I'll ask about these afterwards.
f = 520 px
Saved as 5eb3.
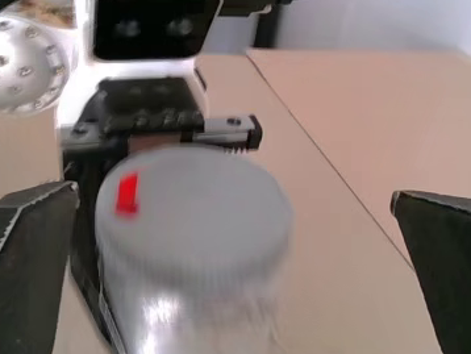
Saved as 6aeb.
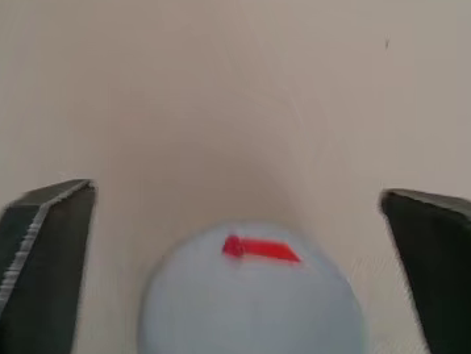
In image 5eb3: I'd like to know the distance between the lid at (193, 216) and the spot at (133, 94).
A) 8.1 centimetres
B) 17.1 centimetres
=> A) 8.1 centimetres
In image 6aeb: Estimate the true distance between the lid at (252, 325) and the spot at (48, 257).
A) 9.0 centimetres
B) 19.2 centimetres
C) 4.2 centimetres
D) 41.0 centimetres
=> C) 4.2 centimetres
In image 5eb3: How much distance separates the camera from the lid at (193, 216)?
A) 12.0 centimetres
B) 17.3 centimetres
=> A) 12.0 centimetres
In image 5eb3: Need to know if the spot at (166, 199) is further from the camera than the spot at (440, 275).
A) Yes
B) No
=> A) Yes
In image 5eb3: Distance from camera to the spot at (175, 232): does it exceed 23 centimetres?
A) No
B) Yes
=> A) No
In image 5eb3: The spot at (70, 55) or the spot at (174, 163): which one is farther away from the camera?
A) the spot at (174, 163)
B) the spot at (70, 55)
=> B) the spot at (70, 55)
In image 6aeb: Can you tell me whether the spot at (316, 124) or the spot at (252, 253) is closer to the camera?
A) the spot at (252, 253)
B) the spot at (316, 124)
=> A) the spot at (252, 253)
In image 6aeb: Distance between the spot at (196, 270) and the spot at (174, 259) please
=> 0.6 centimetres
